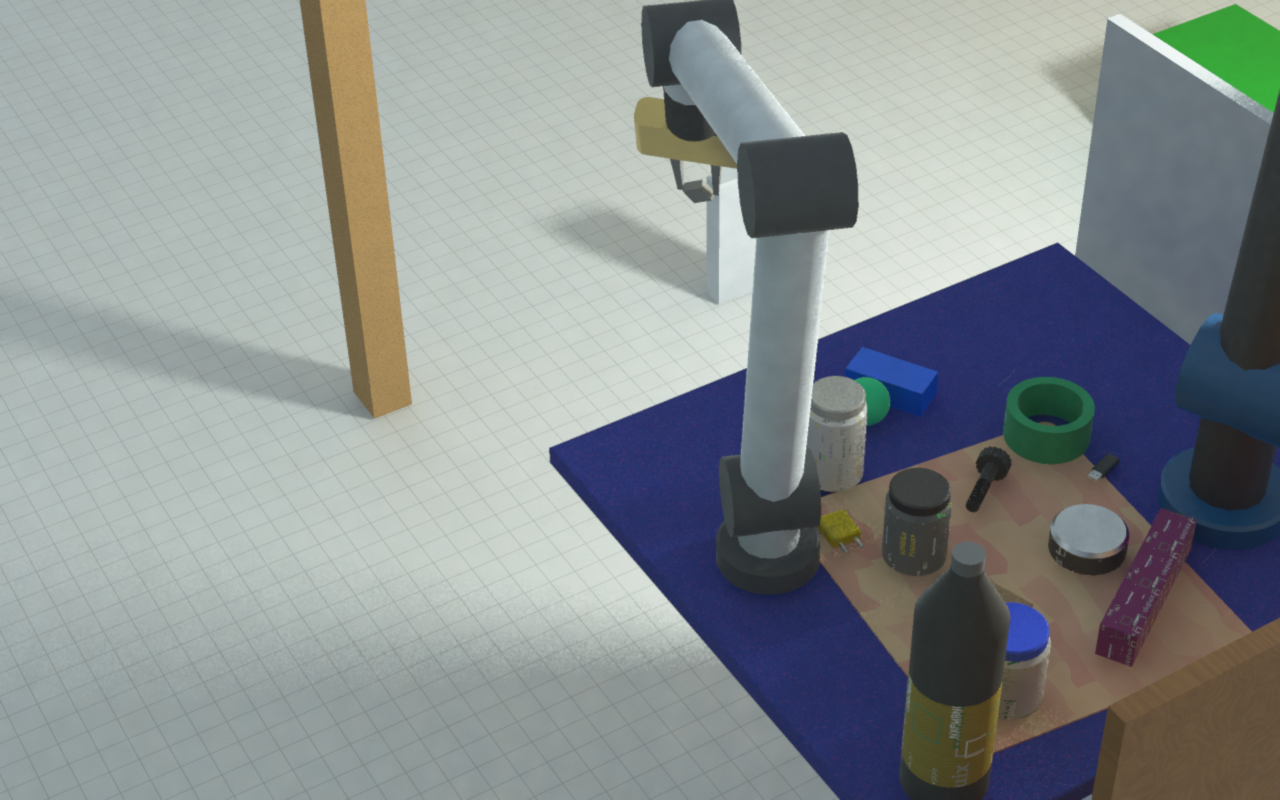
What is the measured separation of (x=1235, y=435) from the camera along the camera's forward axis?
2302 millimetres

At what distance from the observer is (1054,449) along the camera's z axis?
8.085 ft

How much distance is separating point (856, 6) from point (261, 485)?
1.955m

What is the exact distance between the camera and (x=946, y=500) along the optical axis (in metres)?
2.287

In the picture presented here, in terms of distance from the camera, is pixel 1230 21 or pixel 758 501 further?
pixel 1230 21

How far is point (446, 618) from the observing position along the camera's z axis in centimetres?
344.4

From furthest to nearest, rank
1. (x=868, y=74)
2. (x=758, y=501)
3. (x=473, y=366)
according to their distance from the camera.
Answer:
(x=868, y=74) > (x=473, y=366) > (x=758, y=501)

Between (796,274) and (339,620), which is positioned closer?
(796,274)

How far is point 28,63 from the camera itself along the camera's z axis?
15.661 ft

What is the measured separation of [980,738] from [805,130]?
2626 mm

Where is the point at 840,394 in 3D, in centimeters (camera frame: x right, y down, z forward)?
(22.3, -0.6, 239.2)

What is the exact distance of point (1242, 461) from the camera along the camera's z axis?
2.321m

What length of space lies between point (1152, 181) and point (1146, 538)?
1.828ft

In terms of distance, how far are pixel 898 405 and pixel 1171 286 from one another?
0.421 metres

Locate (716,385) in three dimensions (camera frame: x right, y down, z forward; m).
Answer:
(0.093, -0.018, 2.603)

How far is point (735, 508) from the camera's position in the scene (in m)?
2.256

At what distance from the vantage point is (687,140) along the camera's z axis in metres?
2.413
